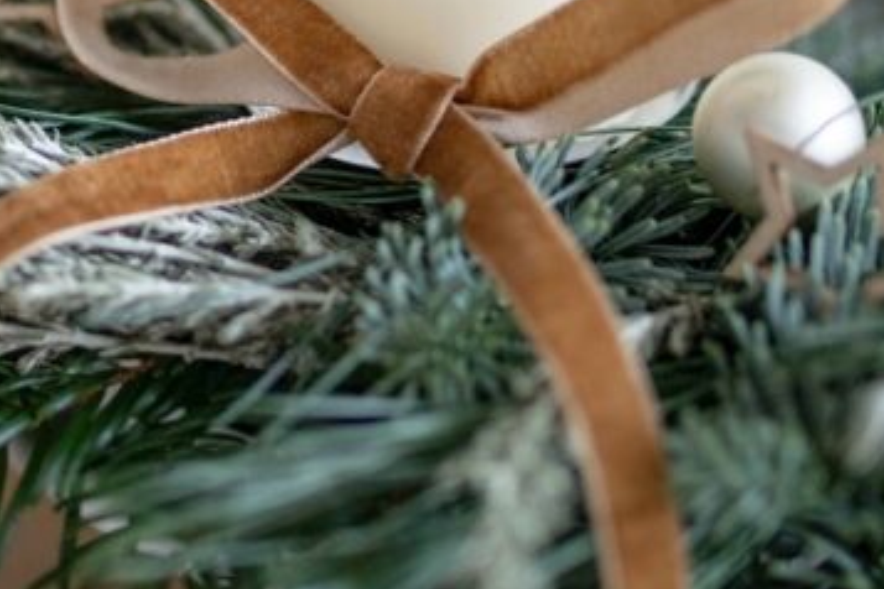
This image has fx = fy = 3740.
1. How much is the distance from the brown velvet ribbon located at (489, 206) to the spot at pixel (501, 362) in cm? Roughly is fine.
2 centimetres
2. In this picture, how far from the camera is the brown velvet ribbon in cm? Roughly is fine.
56 centimetres or so.
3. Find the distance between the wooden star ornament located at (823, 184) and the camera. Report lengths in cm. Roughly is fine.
Approximately 55 centimetres.
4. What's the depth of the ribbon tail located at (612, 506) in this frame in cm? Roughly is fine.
Approximately 51 centimetres.
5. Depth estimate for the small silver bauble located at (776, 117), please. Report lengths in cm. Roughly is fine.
I'd say 58 centimetres.
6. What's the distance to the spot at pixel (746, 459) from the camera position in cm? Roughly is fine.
It's about 52 centimetres away.
